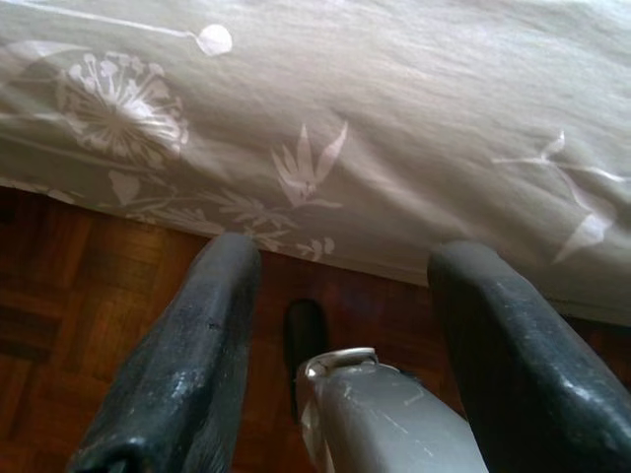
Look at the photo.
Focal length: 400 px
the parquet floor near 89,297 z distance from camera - 0.67 m
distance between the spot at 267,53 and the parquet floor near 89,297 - 0.58 m
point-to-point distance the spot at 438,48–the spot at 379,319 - 0.51 m
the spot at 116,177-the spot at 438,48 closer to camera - the spot at 438,48
